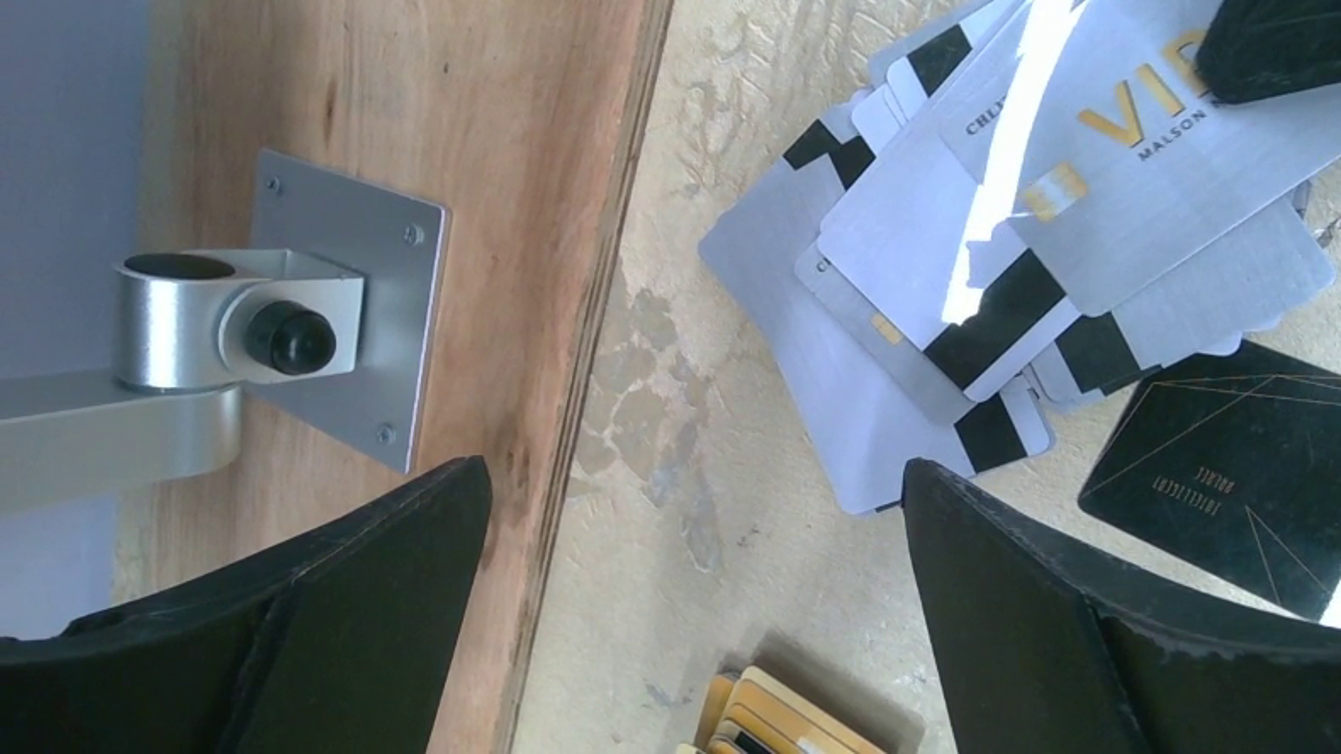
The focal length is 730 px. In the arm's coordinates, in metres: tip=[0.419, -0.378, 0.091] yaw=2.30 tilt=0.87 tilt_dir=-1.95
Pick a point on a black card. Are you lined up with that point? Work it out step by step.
Black card: at (1267, 469)
Going straight down, the gripper lands at: (818, 417)
Offset right in the picture ≈ 0.109 m
Offset up in the picture ≈ -0.004 m
Picture right, in the arm's axes = (cos(yaw), sin(yaw)) = (cos(2.30), sin(2.30)) = (-0.666, 0.746)
Picture up, in the arm's axes = (-sin(yaw), cos(yaw)) = (-0.746, -0.666)
Move = offset right · picture right + offset up · picture up = 0.109 · (-0.666, 0.746) + (-0.004) · (-0.746, -0.666) = (-0.070, 0.084) m
Target = tip + move = (0.419, -0.378) + (-0.070, 0.084) = (0.349, -0.294) m
Distance to move = √((-0.070)² + 0.084²) = 0.109 m
Lined up (within 0.02 m)? 0.109 ≥ 0.02, so no
